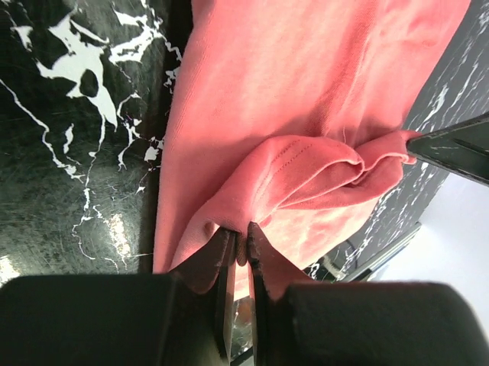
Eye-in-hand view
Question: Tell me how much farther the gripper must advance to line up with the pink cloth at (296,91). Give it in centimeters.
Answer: 6.4 cm

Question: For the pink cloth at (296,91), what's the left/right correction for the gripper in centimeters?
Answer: right 2.9 cm

